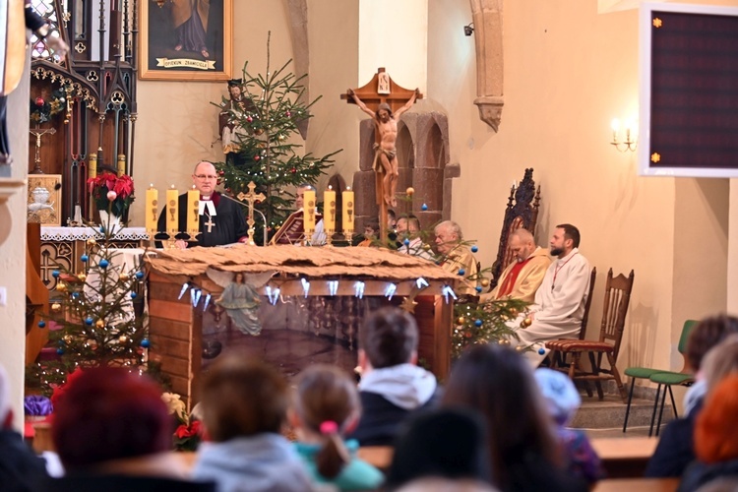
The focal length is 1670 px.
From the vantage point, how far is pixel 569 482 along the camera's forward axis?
13.9ft

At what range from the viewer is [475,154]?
60.1 feet

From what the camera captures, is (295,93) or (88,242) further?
(295,93)

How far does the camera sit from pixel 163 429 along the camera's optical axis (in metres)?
3.72

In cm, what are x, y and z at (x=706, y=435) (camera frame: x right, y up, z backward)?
(87, -49, -429)

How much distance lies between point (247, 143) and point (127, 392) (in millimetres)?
16365

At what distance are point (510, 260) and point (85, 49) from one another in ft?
22.6

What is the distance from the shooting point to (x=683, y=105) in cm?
905

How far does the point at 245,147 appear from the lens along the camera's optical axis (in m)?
19.9

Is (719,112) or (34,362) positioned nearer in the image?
(719,112)

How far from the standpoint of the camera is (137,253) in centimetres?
1253

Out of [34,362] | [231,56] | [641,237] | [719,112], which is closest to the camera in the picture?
[719,112]

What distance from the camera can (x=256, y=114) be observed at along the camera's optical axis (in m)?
20.1

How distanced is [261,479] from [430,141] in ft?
52.5

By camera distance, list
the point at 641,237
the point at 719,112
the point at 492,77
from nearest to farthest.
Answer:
the point at 719,112 → the point at 641,237 → the point at 492,77

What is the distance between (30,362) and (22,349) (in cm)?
261

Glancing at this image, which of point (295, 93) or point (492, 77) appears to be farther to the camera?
point (295, 93)

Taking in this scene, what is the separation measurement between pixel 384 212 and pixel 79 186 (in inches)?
356

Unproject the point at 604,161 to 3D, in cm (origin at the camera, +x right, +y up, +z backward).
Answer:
(207, 74, -1468)

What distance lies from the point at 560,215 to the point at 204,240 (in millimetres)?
4103

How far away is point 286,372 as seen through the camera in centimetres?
1108

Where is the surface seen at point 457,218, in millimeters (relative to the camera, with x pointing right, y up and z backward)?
(1007, 310, -19072)

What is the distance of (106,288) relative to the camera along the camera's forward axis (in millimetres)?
10576
